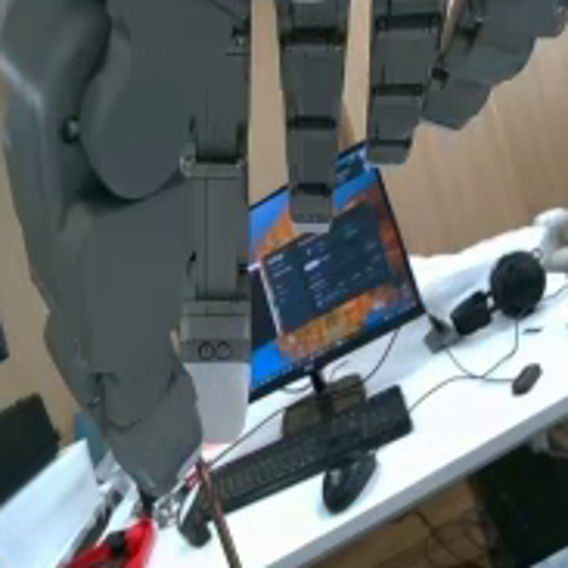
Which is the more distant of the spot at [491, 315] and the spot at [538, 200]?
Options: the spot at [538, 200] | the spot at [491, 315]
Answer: the spot at [538, 200]
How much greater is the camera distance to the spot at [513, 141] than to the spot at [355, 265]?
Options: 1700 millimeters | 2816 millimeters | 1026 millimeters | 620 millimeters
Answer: 1700 millimeters
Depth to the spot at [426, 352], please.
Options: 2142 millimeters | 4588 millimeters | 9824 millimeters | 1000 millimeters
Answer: 1000 millimeters
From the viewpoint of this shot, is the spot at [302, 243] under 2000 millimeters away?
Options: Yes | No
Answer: Yes
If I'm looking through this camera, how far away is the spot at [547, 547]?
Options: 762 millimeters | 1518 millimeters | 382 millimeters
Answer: 762 millimeters
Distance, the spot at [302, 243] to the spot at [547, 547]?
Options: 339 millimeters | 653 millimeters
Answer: 653 millimeters
